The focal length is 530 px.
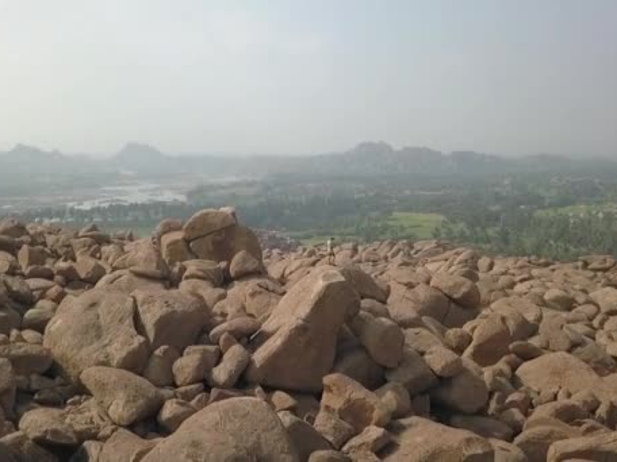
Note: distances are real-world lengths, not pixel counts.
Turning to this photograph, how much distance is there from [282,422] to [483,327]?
17.7ft

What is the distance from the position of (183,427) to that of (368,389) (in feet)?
9.89

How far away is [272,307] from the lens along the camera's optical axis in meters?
9.79

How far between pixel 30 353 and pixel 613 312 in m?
14.8

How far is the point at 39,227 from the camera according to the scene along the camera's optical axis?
64.1ft

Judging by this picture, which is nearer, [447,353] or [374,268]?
[447,353]

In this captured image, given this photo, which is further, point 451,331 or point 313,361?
point 451,331

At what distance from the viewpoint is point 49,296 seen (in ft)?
33.2

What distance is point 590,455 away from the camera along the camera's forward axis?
6583 millimetres

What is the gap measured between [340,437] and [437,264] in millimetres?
17268

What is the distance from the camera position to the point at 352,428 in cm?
659

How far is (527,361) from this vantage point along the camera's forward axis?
10.0 metres

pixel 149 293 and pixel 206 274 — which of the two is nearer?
pixel 149 293

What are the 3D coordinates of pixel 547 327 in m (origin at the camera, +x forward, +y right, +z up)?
(11.16, 4.91, -2.00)

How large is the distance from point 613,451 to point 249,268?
7.71 metres

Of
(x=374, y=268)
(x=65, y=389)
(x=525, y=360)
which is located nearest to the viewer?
(x=65, y=389)

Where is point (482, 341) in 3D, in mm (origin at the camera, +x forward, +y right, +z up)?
(9885, 3181, -2024)

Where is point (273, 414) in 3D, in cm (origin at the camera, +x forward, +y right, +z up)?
(584, -38, -201)

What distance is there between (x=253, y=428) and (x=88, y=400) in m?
2.56

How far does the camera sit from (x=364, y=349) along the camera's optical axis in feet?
27.0

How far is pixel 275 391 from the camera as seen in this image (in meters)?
7.45

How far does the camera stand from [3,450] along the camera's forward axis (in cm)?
523

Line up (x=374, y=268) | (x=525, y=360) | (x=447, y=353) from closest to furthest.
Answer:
1. (x=447, y=353)
2. (x=525, y=360)
3. (x=374, y=268)
